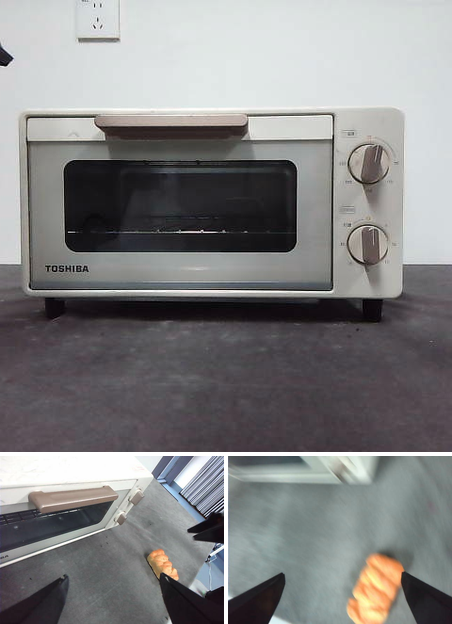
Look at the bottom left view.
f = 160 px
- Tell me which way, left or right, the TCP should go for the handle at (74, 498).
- left
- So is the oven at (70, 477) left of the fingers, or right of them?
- left
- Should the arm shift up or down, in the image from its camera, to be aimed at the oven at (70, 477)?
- up
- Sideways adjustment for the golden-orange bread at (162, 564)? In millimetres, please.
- right by 138 millimetres
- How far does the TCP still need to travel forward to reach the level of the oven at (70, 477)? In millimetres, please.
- 129 millimetres
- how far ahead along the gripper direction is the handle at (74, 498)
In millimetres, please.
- 118 millimetres
